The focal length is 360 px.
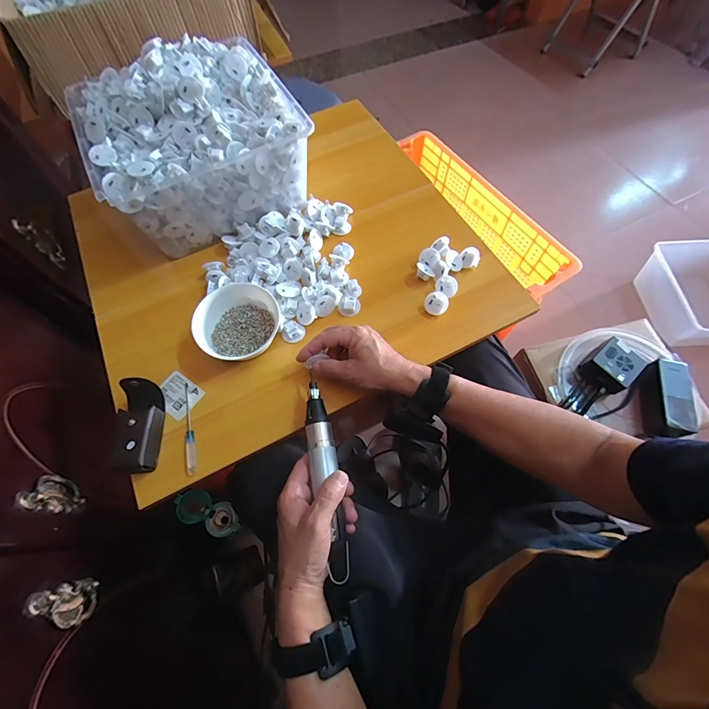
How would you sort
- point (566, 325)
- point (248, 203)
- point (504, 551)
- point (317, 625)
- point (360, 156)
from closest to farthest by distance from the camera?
1. point (317, 625)
2. point (504, 551)
3. point (248, 203)
4. point (360, 156)
5. point (566, 325)

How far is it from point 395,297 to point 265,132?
0.30 metres

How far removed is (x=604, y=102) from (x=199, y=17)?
161.3 centimetres

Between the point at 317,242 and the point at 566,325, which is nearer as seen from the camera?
the point at 317,242

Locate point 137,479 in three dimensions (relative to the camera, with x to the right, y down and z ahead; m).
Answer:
(-0.268, 0.155, 0.444)

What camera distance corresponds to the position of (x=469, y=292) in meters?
0.55

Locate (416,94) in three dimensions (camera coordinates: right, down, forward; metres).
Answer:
(0.278, -1.158, 1.605)

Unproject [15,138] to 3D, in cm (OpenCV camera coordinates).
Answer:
(-54.0, -34.4, 57.3)

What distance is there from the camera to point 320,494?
0.37m

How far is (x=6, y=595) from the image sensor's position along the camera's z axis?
309 millimetres

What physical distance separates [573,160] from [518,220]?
27.44 inches

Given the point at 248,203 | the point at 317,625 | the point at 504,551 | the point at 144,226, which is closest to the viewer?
the point at 317,625

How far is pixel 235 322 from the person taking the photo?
0.52 metres

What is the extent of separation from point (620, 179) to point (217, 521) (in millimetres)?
1607

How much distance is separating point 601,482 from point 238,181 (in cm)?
57.7

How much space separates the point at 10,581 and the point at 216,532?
39.5 centimetres

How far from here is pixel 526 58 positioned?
5.053 feet

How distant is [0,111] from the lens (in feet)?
1.84

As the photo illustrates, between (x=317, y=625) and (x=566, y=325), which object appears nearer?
(x=317, y=625)

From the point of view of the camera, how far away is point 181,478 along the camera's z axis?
43.9 centimetres

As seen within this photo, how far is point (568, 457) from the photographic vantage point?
1.233ft

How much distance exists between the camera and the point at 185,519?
663 millimetres

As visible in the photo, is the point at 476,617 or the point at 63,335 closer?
the point at 476,617
